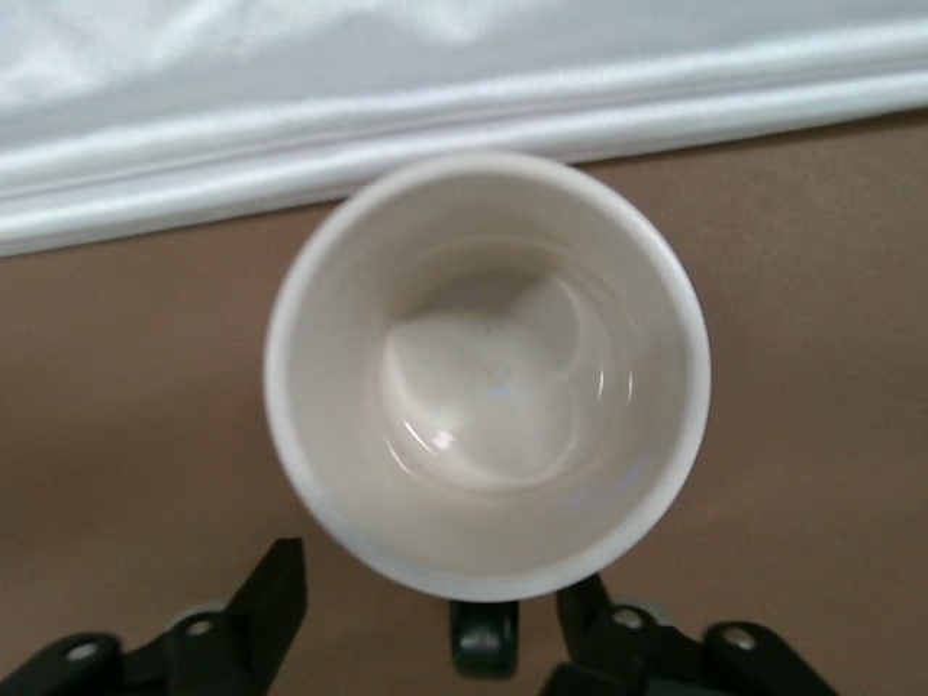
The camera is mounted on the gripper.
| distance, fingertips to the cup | 73 mm. |
